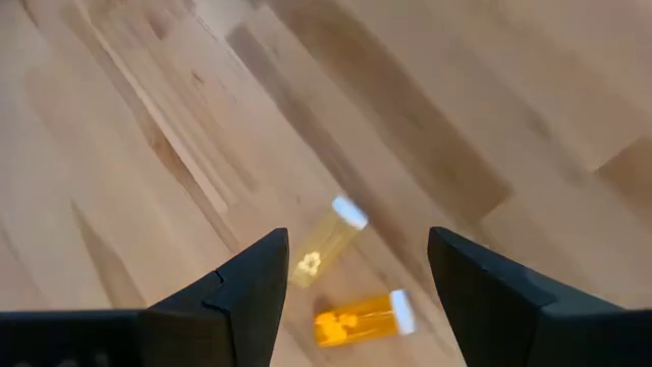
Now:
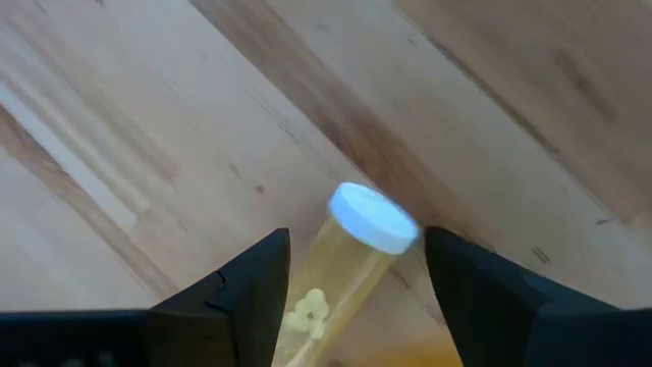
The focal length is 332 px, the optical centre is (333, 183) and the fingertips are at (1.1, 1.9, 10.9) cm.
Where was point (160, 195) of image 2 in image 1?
[243, 194]
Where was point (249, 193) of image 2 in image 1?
[292, 200]
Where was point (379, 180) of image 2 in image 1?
[357, 203]
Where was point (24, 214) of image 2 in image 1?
[162, 197]
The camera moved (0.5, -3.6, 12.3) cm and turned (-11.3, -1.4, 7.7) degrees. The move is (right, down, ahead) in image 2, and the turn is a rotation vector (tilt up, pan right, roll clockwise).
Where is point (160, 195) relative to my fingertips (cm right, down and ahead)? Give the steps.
Same point in image 1: (243, 194)
Lens distortion: small
Without the rotation = (243, 194) rotated by (11.3, 1.4, -7.7) degrees = (249, 140)
Shift in x = 249 − 160 = 89 px
Pixels from centre = 249 − 333 = -84 px
Depth = (focal length × move right − pixels from centre × move ahead) ÷ shift = (332 × 0.5 − (-84) × 12.3) ÷ 89 = (166 − (-1033.2)) ÷ 89 = 1199.2 ÷ 89 = 13.5 cm
Right of the camera = (x − centre x) × depth ÷ focal length = (160 − 333) × 13.5 ÷ 332 = -7.0 cm
Down from the camera = (y − centre y) × depth ÷ focal length = (195 − 183) × 13.5 ÷ 332 = 0.5 cm
From the fingertips = (right, down, depth) − fingertips = (-7.0, 0.5, 13.5) − (1.1, 1.9, 10.9) = (-8.1, -1.4, 2.6) cm
Between the fingers? no
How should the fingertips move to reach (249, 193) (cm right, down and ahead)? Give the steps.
Same point in image 1: (292, 200)
Lens distortion: small
Without the rotation = (292, 200) rotated by (11.3, 1.4, -7.7) degrees = (298, 139)
Shift in y = 139 − 193 = -54 px
Pixels from centre = 139 − 183 = -44 px
Depth = (focal length × move down − pixels from centre × move ahead) ÷ shift = (332 × (-3.6) − (-44) × 12.3) ÷ (-54) = (-1195.2 − (-541.2)) ÷ (-54) = -654 ÷ (-54) = 12.1 cm
Right of the camera = (x − centre x) × depth ÷ focal length = (249 − 333) × 12.1 ÷ 332 = -3.1 cm
Down from the camera = (y − centre y) × depth ÷ focal length = (193 − 183) × 12.1 ÷ 332 = 0.4 cm
From the fingertips = (right, down, depth) − fingertips = (-3.1, 0.4, 12.1) − (1.1, 1.9, 10.9) = (-4.2, -1.5, 1.2) cm
Between the fingers? no
